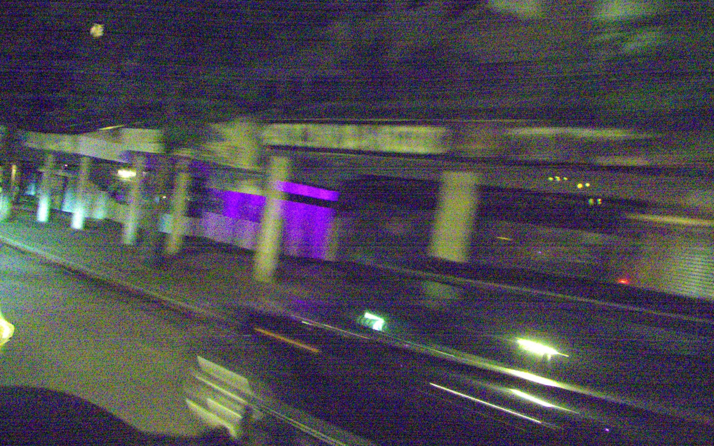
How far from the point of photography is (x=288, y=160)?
880cm

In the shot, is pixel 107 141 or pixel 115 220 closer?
pixel 107 141

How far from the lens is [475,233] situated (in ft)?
25.0

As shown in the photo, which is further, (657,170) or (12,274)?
(12,274)

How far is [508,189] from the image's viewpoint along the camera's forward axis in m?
7.34

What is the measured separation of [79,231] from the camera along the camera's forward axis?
12.7m

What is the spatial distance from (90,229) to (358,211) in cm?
1083

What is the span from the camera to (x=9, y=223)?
12.7 meters

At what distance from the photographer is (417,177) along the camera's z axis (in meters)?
8.23

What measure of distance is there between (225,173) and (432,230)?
23.7 ft

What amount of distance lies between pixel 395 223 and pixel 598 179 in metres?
4.26

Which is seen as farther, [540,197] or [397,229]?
[397,229]

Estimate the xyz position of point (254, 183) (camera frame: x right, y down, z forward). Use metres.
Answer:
(-3.15, -1.46, 11.11)

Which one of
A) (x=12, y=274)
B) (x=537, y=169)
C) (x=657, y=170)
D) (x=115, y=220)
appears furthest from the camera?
(x=115, y=220)

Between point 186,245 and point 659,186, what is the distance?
41.2ft

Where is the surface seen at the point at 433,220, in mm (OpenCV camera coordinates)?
(1650, -265, 8077)

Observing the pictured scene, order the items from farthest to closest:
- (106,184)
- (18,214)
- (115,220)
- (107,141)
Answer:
(106,184), (18,214), (115,220), (107,141)

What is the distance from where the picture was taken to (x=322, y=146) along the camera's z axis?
703 centimetres

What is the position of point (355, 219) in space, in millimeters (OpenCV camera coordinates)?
(-79, -318, 9122)

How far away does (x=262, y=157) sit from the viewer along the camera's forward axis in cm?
949

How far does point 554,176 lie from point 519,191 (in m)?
1.75

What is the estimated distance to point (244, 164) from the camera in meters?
10.4

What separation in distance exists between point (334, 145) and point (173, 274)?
4281 mm
